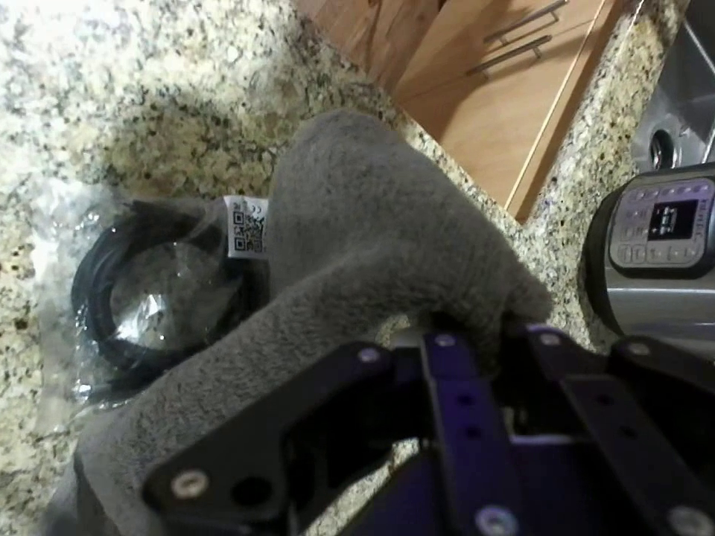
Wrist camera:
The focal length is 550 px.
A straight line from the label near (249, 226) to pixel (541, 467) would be 368mm long.
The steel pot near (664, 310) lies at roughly 606mm from the camera.
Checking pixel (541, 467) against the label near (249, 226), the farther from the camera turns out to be the label near (249, 226).
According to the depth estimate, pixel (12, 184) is 376mm from the camera.
